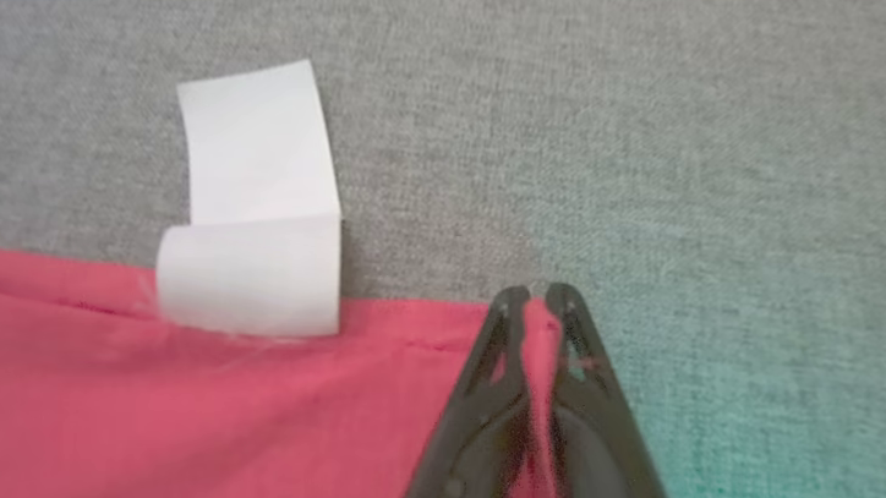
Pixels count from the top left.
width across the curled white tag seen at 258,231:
27 millimetres
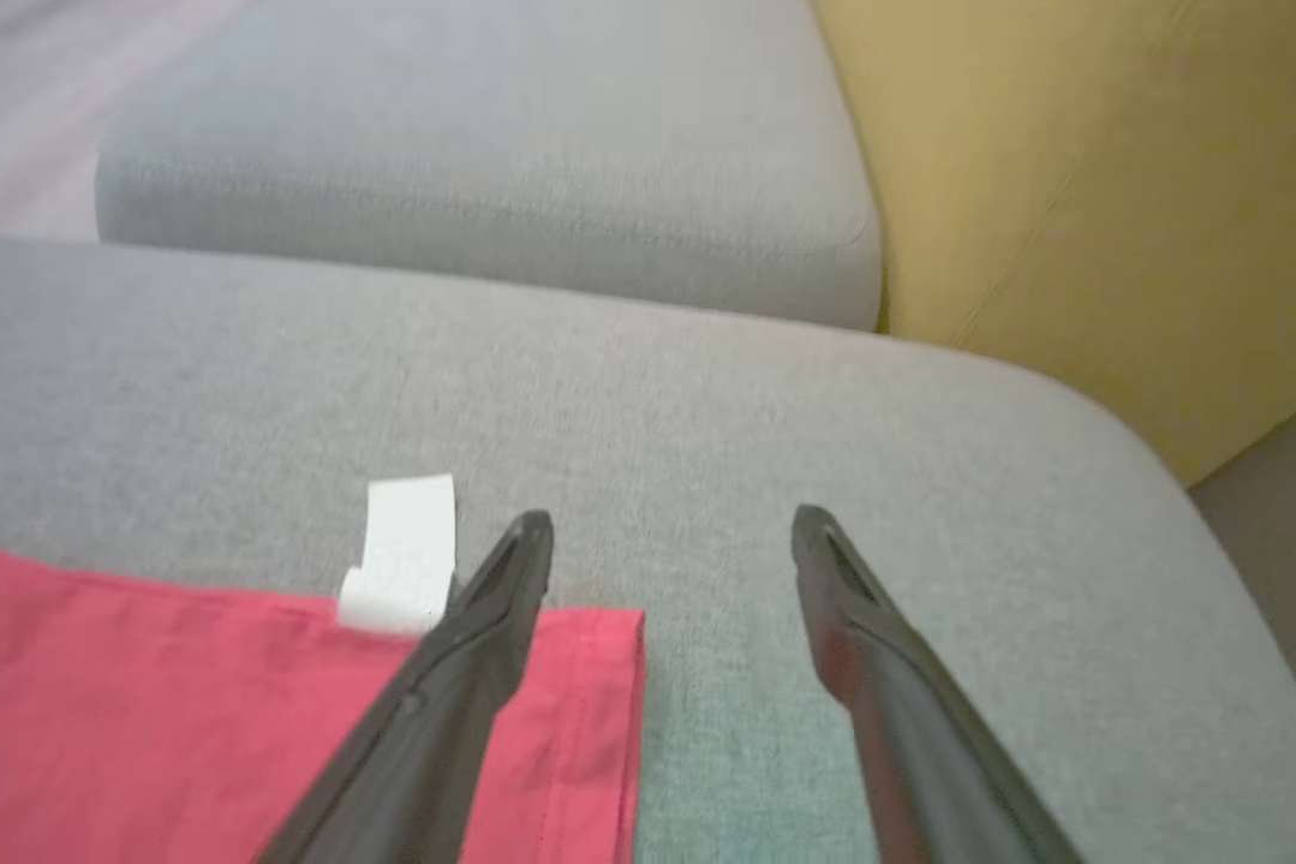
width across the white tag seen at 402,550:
28 millimetres
